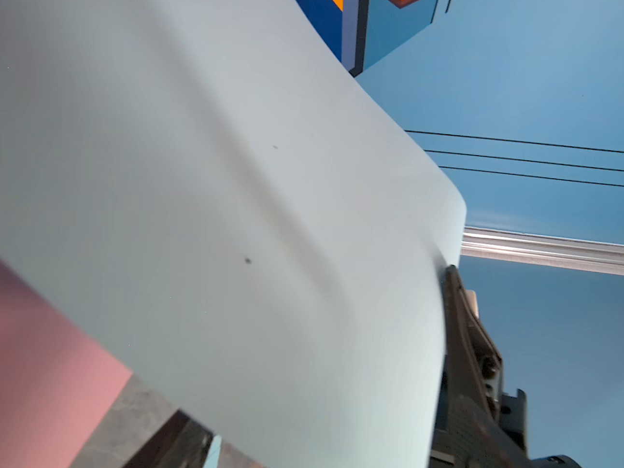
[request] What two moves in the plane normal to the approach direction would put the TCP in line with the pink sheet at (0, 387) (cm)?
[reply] 8.5 centimeters to the left and 1.7 centimeters up to line up with the pink sheet.
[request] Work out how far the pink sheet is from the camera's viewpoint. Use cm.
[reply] Roughly 8.4 centimeters.
